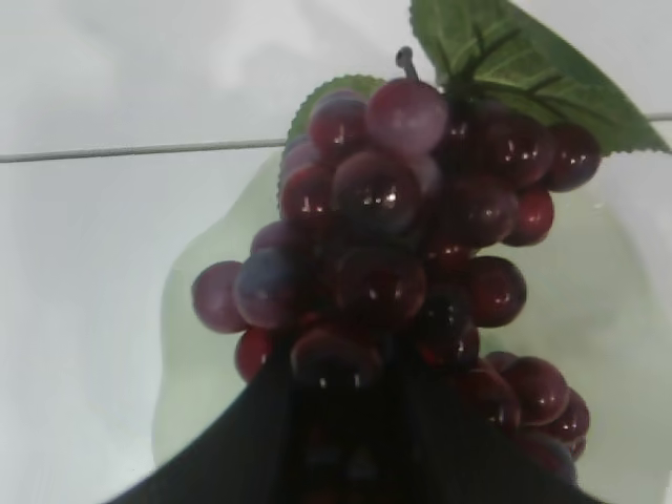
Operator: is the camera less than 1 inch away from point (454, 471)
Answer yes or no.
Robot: No.
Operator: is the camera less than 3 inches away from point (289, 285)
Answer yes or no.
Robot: No.
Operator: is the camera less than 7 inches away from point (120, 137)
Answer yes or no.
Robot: No.
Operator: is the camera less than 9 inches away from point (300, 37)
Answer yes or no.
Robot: No.
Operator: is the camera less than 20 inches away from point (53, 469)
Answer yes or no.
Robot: Yes.
